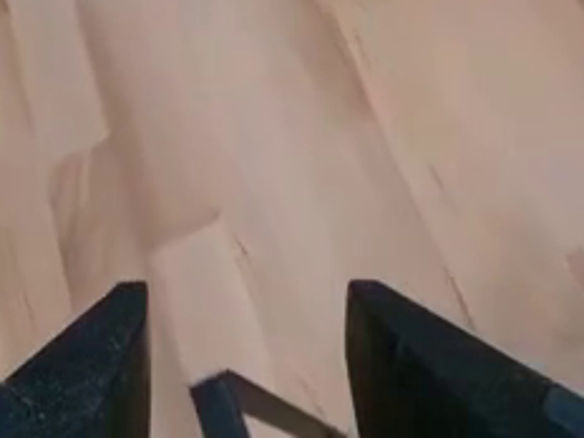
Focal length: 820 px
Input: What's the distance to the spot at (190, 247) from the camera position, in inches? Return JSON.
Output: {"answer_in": 16.5}
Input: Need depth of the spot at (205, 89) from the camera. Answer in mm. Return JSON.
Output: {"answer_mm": 454}
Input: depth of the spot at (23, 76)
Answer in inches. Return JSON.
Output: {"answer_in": 19.5}
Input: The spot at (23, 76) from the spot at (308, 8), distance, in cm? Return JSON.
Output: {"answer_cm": 18.5}
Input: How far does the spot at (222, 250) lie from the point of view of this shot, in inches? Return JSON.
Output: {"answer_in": 16.3}
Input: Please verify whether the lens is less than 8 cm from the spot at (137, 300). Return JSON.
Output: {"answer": false}
